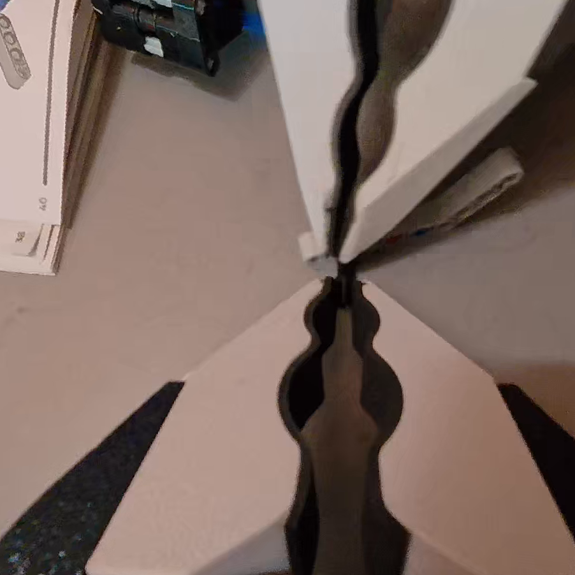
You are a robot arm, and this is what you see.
How far is the grey-brown tabletop at x=152, y=326 from where the picture was taken? In centimeters, please. Answer in JSON. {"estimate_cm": 15.9}
What's the camera's distance to the pale grey beam at x=476, y=193? In centimeters, please. Answer in JSON. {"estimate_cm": 14.7}
distance camera the point at x=60, y=312
In centimeters, please. Answer in JSON. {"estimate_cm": 16.4}
Q: distance between the grey-brown tabletop at x=152, y=326 and the pale grey beam at x=476, y=193? In centimeters, please. Answer in JSON. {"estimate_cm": 10.3}
i need the depth for the point at x=557, y=160
In centimeters, please. Answer in JSON. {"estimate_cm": 16.0}
